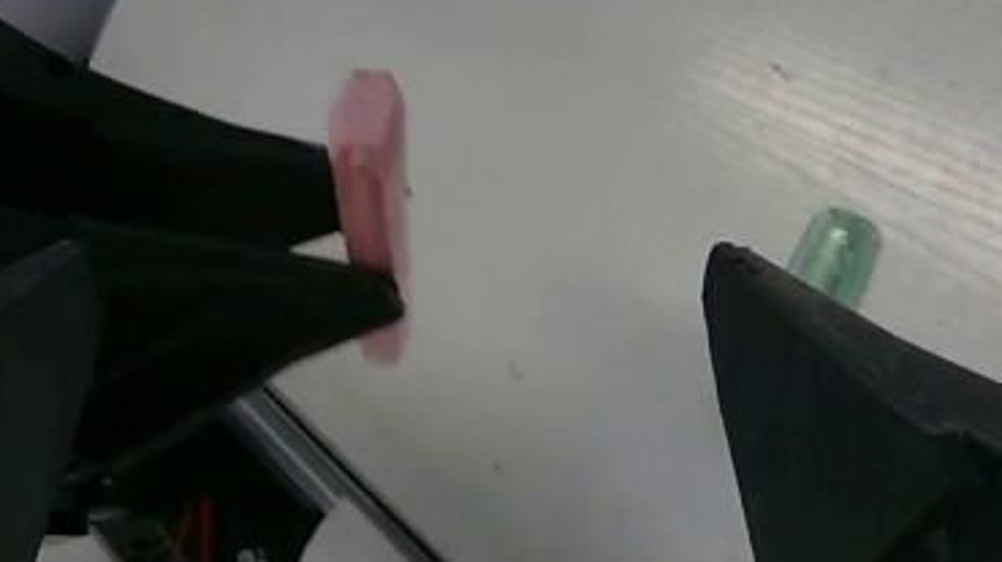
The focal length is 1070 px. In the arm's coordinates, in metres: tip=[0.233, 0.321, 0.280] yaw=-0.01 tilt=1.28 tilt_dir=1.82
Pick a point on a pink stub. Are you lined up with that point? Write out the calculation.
Pink stub: at (370, 104)
Spot straight below the gripper: (946, 394)
Gap right in the image: about -0.036 m
Gap up in the image: about 0.042 m
Image right, in the arm's axes = (cos(yaw), sin(yaw)) = (cos(-0.01), sin(-0.01)) = (1.000, -0.010)
Image up, in the arm's axes = (-sin(yaw), cos(yaw)) = (0.010, 1.000)
Move = gap right * image right + gap up * image up = -0.036 * (1.000, -0.010) + 0.042 * (0.010, 1.000) = (-0.036, 0.042) m
Goal = tip + move = (0.233, 0.321) + (-0.036, 0.042) = (0.197, 0.363) m
Length of the move = sqrt((-0.036)^2 + 0.042^2) = 0.055 m
Lined up (within 0.02 m)? 0.055 >= 0.02, so no
